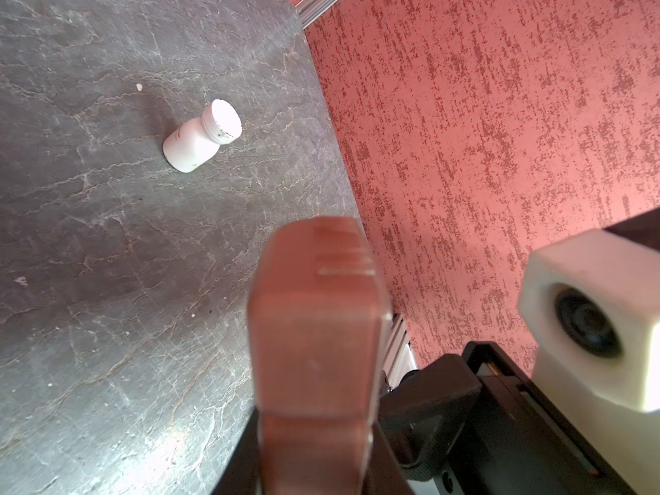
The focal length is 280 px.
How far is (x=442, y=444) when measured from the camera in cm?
13.0

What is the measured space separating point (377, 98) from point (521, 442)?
0.665 meters

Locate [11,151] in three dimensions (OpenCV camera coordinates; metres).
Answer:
(-0.198, -0.056, 0.158)

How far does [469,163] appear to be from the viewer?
60.1 cm

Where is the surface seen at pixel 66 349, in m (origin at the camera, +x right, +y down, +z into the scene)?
(-0.163, 0.059, 0.161)

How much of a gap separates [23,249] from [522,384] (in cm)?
27.5

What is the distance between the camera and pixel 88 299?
0.176m

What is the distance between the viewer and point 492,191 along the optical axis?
596 mm

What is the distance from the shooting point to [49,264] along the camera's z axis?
6.40 inches

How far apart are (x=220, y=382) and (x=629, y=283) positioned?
0.267m

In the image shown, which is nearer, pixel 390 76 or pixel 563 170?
pixel 563 170

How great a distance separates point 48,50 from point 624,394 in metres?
0.346

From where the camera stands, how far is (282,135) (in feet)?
1.440

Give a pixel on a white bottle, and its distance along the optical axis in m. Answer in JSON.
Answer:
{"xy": [202, 136], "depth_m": 0.228}

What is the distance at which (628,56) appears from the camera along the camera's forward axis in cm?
48.5

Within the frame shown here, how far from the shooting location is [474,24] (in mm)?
553

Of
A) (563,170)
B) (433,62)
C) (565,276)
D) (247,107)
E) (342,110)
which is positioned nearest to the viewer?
(565,276)

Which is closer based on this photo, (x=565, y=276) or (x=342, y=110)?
(x=565, y=276)
